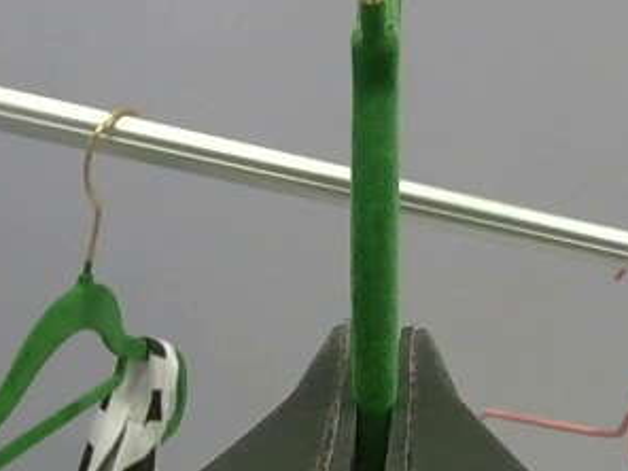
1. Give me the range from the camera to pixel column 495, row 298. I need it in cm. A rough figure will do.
64 centimetres
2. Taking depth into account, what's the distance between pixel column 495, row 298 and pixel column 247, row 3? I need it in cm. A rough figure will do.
29 centimetres
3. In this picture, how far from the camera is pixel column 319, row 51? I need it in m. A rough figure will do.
0.62 metres
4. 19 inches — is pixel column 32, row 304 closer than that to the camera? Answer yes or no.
No
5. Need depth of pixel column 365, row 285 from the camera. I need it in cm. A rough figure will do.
11 centimetres
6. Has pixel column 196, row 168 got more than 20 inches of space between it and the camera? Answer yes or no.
No
